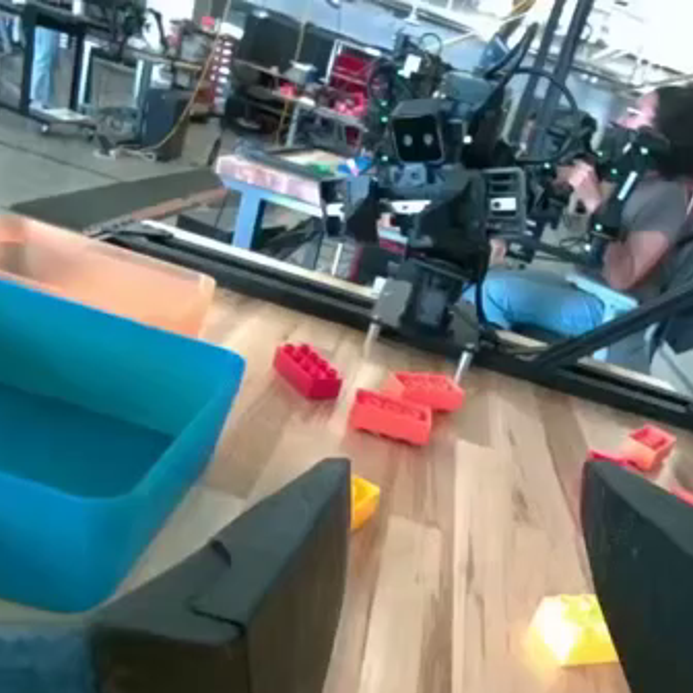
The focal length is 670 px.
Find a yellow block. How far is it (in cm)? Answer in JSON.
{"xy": [570, 630], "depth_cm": 35.4}
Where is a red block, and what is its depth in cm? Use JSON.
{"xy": [304, 370], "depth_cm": 57.1}
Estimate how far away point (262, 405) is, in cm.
52.6
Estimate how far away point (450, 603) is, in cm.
37.5
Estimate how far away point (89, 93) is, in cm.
476.2
